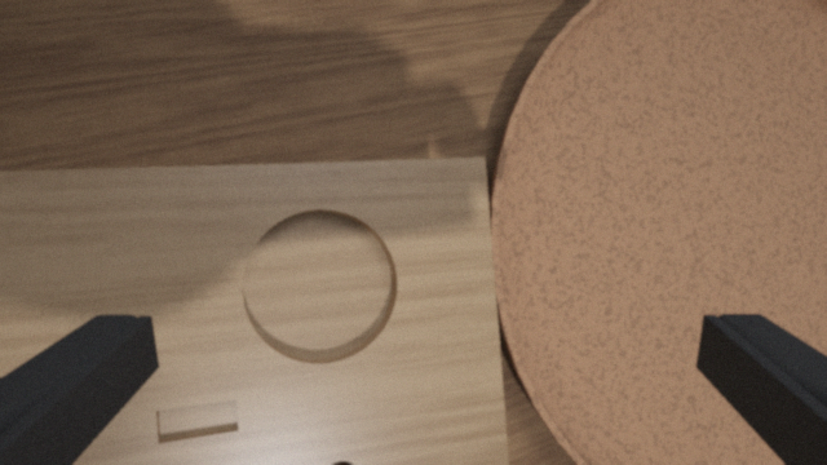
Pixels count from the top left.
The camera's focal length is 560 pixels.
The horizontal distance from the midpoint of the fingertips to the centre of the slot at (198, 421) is 5.3 centimeters.
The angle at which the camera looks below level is 73 deg.
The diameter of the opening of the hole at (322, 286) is 4.3 centimeters.
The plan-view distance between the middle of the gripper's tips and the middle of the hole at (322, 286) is 1.6 centimeters.
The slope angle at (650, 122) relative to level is 0 deg.
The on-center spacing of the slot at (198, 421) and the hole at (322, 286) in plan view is 4.7 centimeters.
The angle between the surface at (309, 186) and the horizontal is 0 deg.
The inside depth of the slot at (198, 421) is 0.3 centimeters.
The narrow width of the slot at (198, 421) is 0.8 centimeters.
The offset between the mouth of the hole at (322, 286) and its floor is 0.7 centimeters.
